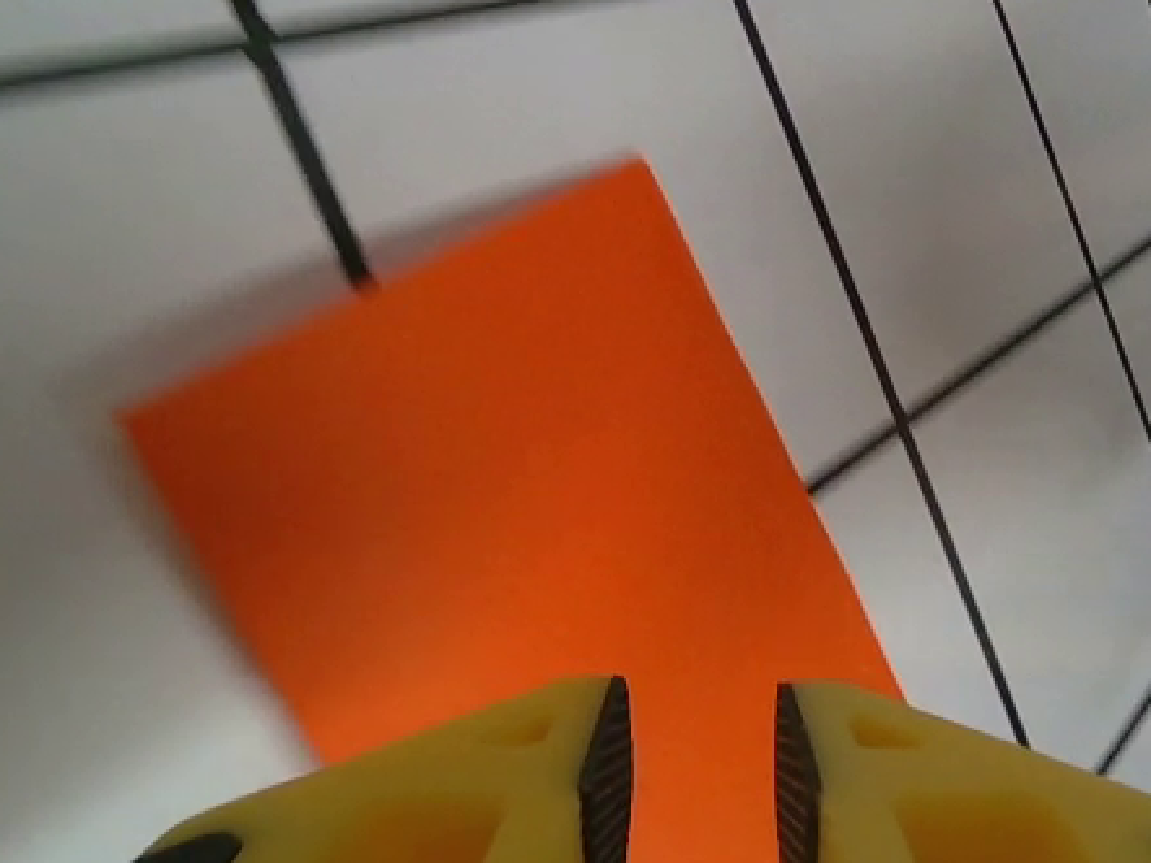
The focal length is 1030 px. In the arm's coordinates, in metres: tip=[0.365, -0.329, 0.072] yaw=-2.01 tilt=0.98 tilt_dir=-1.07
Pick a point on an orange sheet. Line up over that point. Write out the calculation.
Orange sheet: pixel (500, 476)
Spot straight below the gripper: (404, 698)
Gap right in the image ≈ 0.012 m
Gap up in the image ≈ 0.031 m
Image right, in the arm's axes = (cos(yaw), sin(yaw)) = (cos(-2.01), sin(-2.01)) = (-0.425, -0.905)
Image up, in the arm's axes = (-sin(yaw), cos(yaw)) = (0.905, -0.425)
Move = gap right × image right + gap up × image up = 0.012 × (-0.425, -0.905) + 0.031 × (0.905, -0.425) = (0.023, -0.024) m
Goal = tip + move = (0.365, -0.329) + (0.023, -0.024) = (0.388, -0.353) m
Distance to move = √(0.023² + (-0.024)²) = 0.033 m
Already lined up (within 0.02 m)? 0.033 ≥ 0.02, so no
